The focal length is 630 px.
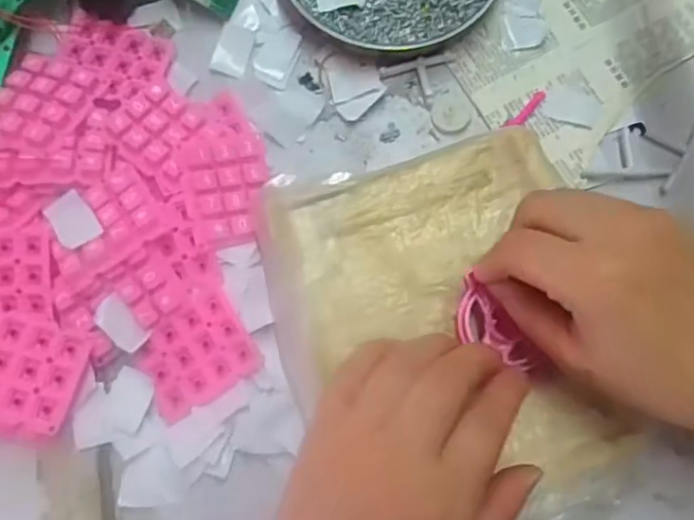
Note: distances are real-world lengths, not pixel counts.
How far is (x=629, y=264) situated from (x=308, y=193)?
6.43 inches

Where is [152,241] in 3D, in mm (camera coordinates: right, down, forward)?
(-100, -10, 331)

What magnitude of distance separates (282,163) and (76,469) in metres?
0.19

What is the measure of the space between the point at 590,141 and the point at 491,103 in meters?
0.06

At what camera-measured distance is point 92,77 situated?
1.150 ft

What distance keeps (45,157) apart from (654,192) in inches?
13.10

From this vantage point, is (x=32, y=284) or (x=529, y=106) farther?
(x=529, y=106)

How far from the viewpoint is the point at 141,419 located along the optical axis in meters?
0.34

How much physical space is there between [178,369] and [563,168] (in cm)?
23.9

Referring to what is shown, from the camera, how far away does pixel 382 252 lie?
0.33 m

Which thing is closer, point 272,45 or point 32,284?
point 32,284

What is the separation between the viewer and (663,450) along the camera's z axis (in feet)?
1.08

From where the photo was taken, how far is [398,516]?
0.787ft

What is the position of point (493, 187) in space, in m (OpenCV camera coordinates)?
(0.079, -0.039, 0.331)

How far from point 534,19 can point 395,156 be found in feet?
0.40

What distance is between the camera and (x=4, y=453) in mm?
332

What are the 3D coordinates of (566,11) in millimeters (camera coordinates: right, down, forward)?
(136, -154, 373)

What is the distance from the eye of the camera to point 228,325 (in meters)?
0.34

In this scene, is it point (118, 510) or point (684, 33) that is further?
point (684, 33)

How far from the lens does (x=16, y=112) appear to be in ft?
1.10

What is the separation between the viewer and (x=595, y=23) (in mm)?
371
